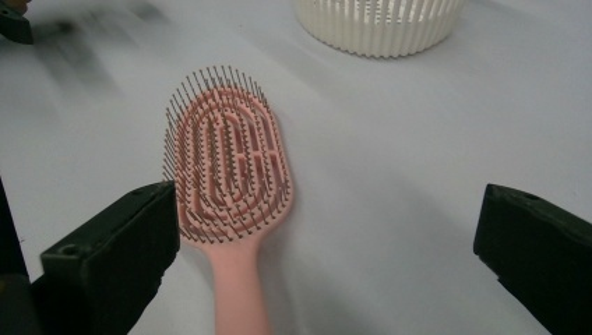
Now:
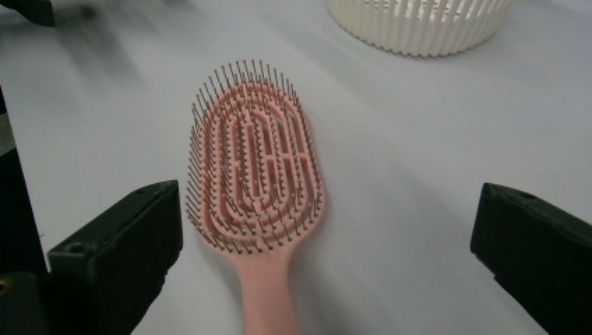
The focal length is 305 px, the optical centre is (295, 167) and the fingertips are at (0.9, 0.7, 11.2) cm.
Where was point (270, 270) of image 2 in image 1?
[240, 256]
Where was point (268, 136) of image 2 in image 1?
[239, 136]
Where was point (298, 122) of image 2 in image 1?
[268, 122]
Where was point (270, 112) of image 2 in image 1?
[240, 113]
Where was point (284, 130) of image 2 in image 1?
[254, 130]
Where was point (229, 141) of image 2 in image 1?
[203, 142]
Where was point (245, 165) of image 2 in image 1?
[217, 163]
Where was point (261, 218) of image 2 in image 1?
[232, 211]
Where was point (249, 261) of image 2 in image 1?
[220, 250]
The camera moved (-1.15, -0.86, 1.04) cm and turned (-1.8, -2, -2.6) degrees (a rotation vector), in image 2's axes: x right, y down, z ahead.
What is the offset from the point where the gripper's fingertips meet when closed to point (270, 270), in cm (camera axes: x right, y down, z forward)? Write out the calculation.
Same point in image 1: (240, 256)
Lens distortion: small
With the camera's turn undone = (240, 256) rotated by (1.8, 2, 2.6) degrees = (248, 243)
Parallax in y = 243 - 270 = -27 px
Pixels from centre = 243 - 167 = 76 px
Depth = (focal length · move down - pixels from centre · move ahead) / parallax = (305 · (-0.86) - 76 · 1.04) / (-27) = (-262.3 - 79.04) / (-27) = -341.34 / (-27) = 12.6 cm
Right of the camera = (x - centre x) · depth / focal length = (270 - 295) · 12.6 / 305 = -1.0 cm
Down from the camera = (y - centre y) · depth / focal length = (270 - 167) · 12.6 / 305 = 4.3 cm
Offset = (right, down, depth) - fingertips = (-1.0, 4.3, 12.6) - (0.9, 0.7, 11.2) = (-1.9, 3.6, 1.4) cm
If I closed now, would that point be between the fingertips? no
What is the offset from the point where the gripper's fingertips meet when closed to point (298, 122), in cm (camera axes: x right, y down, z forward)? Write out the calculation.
Same point in image 1: (268, 122)
Lens distortion: small
With the camera's turn undone = (268, 122) rotated by (1.8, 2, 2.6) degrees = (281, 111)
Parallax in x = 281 - 298 = -17 px
Pixels from centre = 281 - 295 = -14 px
Depth = (focal length · move right - pixels from centre · move ahead) / parallax = (305 · (-1.15) - (-14) · 1.04) / (-17) = (-350.75 - (-14.56)) / (-17) = -336.19 / (-17) = 19.8 cm
Right of the camera = (x - centre x) · depth / focal length = (298 - 295) · 19.8 / 305 = 0.2 cm
Down from the camera = (y - centre y) · depth / focal length = (122 - 167) · 19.8 / 305 = -2.9 cm
Offset = (right, down, depth) - fingertips = (0.2, -2.9, 19.8) - (0.9, 0.7, 11.2) = (-0.7, -3.6, 8.6) cm
If I closed now, would that point be between the fingertips? no
